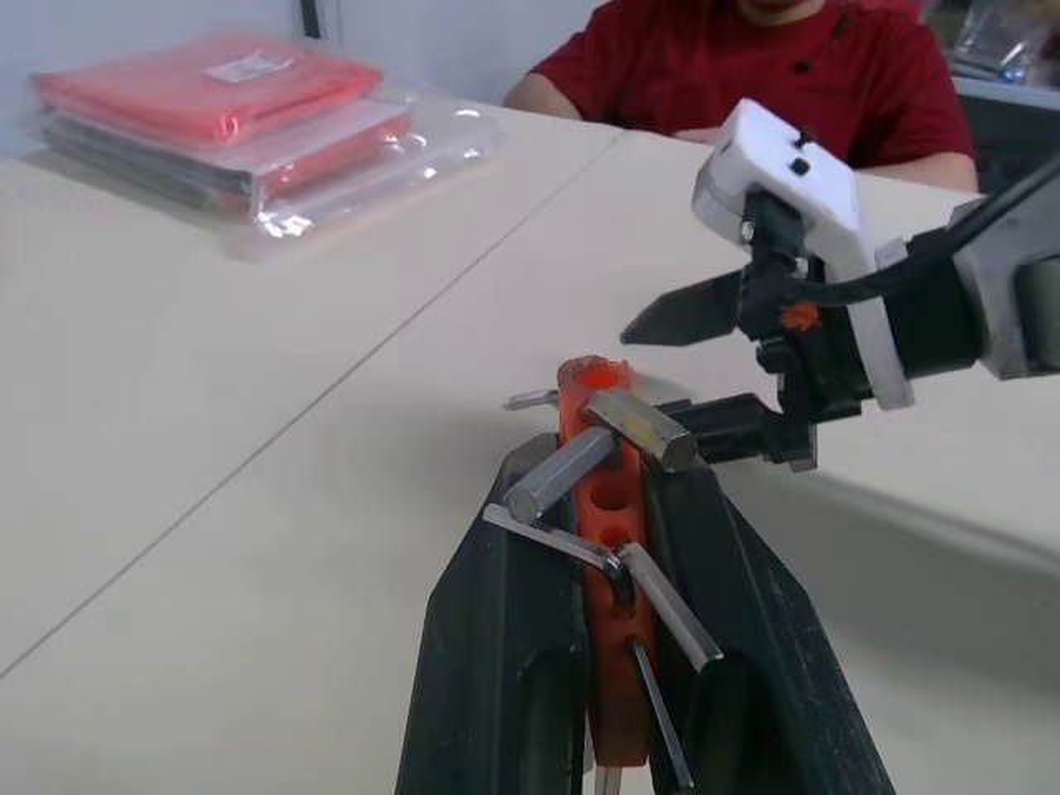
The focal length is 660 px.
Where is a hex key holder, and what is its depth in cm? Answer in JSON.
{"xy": [602, 497], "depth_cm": 8.0}
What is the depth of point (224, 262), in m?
0.381
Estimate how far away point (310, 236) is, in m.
0.414
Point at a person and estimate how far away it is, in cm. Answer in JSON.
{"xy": [746, 75], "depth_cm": 85.8}
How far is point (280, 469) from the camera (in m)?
0.258
